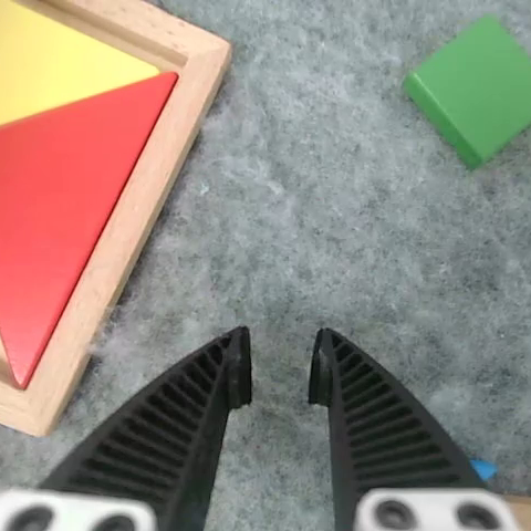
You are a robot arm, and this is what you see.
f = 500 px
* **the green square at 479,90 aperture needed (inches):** 1.4
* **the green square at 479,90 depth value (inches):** 6.1
